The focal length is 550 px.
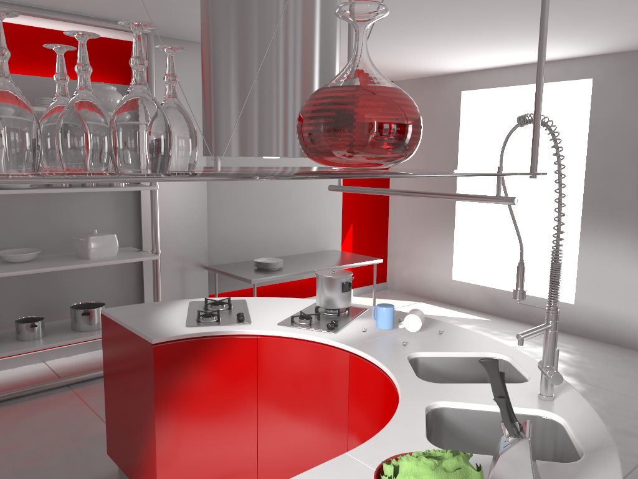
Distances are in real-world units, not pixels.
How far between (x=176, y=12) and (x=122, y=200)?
1540 mm

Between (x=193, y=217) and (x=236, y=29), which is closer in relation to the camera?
(x=236, y=29)

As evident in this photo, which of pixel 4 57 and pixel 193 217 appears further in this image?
pixel 193 217

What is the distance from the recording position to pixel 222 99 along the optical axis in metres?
2.36

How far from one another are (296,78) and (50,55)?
2.85 m

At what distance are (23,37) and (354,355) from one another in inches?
141

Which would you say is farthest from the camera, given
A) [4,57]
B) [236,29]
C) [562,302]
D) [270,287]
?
[270,287]

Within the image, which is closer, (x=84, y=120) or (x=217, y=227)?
(x=84, y=120)

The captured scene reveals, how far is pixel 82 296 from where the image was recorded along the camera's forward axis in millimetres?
4315

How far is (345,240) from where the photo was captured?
6547 millimetres

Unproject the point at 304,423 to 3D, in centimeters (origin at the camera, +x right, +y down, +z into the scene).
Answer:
(-7, 83, 248)

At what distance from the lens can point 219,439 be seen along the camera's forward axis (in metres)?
2.54

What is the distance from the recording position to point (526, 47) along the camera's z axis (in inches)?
184

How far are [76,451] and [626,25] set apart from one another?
4504 mm

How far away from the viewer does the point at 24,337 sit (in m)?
3.70

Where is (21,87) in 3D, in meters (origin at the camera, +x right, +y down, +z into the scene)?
(-2.08, -1.06, 3.87)

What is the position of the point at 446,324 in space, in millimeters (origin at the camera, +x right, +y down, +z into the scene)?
(602, 402, 2611)

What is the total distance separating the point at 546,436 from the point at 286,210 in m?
4.05

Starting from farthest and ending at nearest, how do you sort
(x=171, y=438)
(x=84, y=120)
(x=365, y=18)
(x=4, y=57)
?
(x=171, y=438) > (x=365, y=18) > (x=84, y=120) > (x=4, y=57)

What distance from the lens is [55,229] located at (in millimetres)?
4127

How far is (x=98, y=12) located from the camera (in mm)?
3708

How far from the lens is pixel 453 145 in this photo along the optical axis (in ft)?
20.3

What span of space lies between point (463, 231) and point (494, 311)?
38.9 inches
